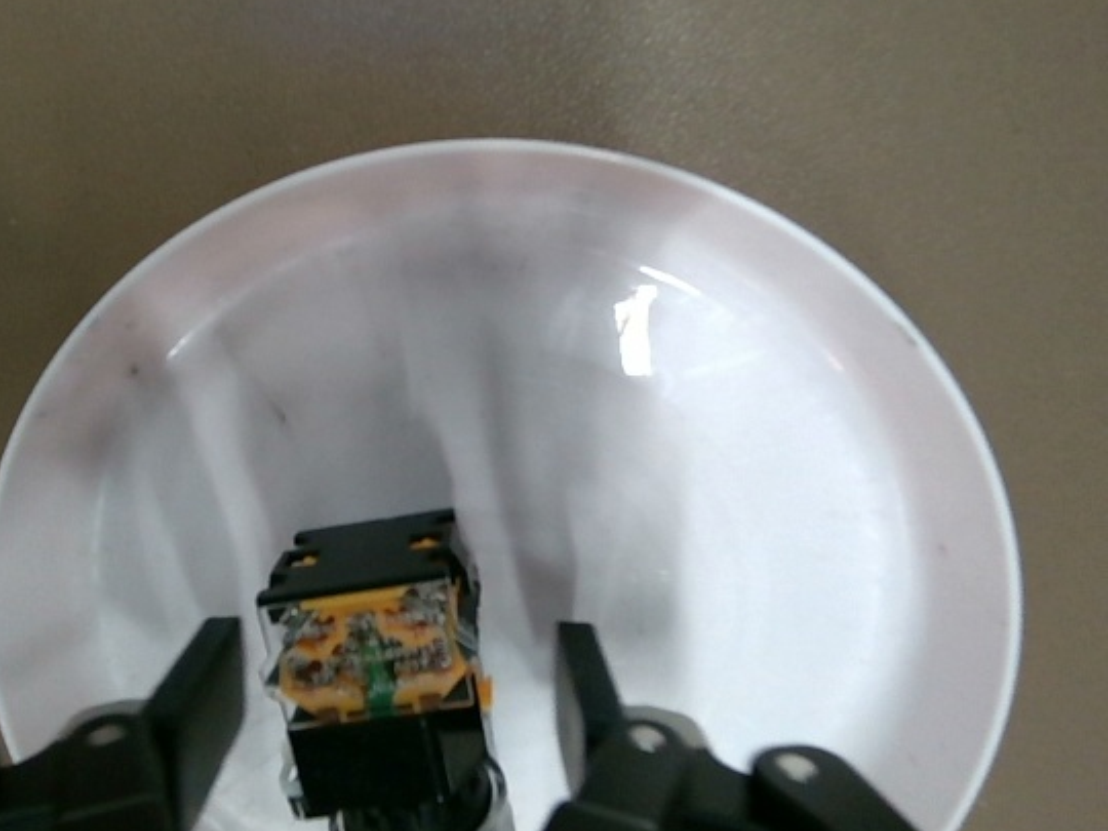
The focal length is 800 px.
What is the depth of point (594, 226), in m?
0.131
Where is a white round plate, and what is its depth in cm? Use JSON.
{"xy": [694, 442], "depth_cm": 14.5}
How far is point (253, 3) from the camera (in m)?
0.134
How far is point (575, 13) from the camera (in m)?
0.133
